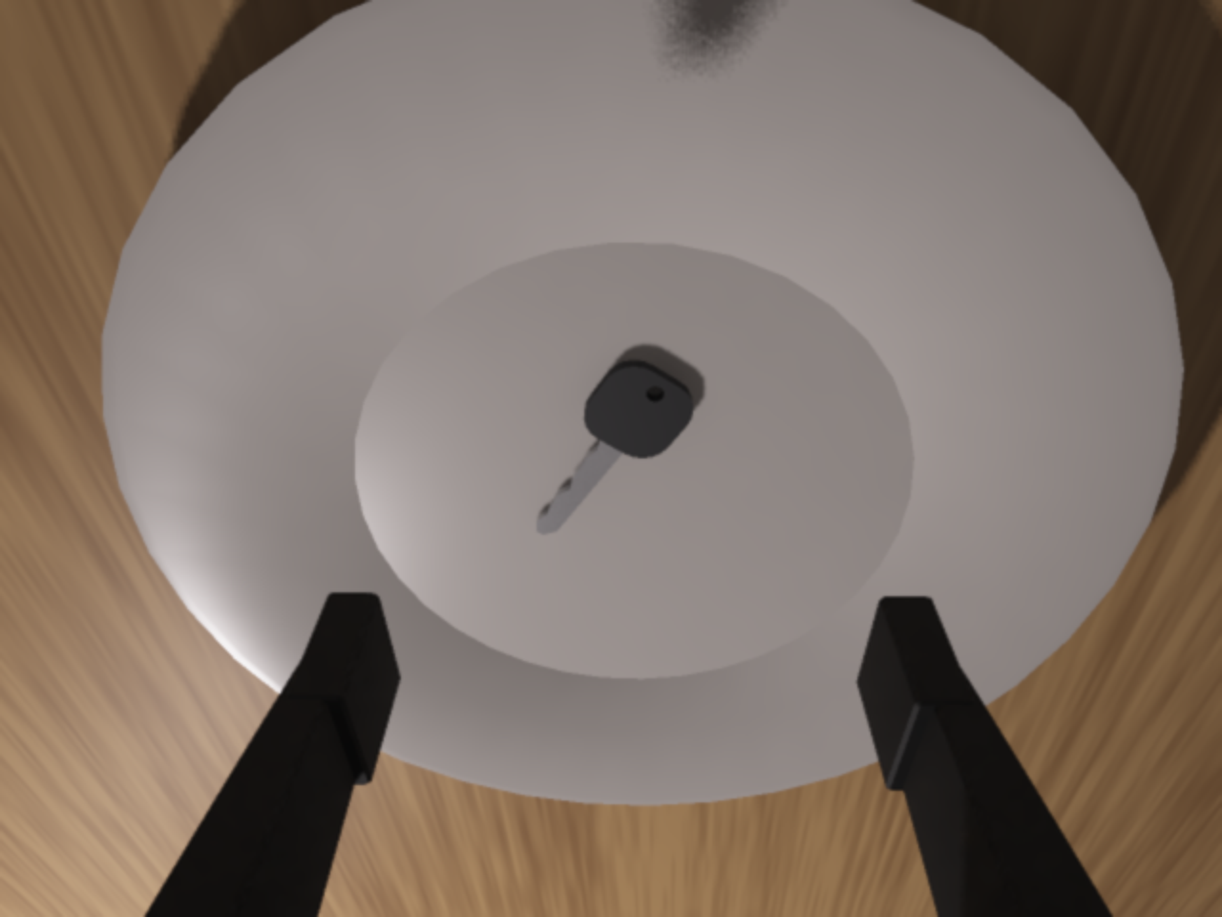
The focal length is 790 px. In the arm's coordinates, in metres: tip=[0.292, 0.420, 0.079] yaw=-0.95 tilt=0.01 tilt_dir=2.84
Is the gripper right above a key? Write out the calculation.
Key: at (623, 428)
Where the gripper would land: (629, 410)
Gap right in the picture ~ -0.002 m
Gap up in the picture ~ -0.005 m
Picture right, in the arm's axes = (cos(yaw), sin(yaw)) = (cos(-0.95), sin(-0.95)) = (0.582, -0.813)
Picture up, in the arm's axes = (-sin(yaw), cos(yaw)) = (0.813, 0.582)
Move = gap right * picture right + gap up * picture up = -0.002 * (0.582, -0.813) + (-0.005) * (0.813, 0.582) = (-0.005, -0.001) m
New position = tip + move = (0.292, 0.420) + (-0.005, -0.001) = (0.287, 0.419) m
Distance to move = sqrt((-0.005)**2 + (-0.001)**2) = 0.005 m
Lined up (within 0.02 m)? 0.005 < 0.02, so yes
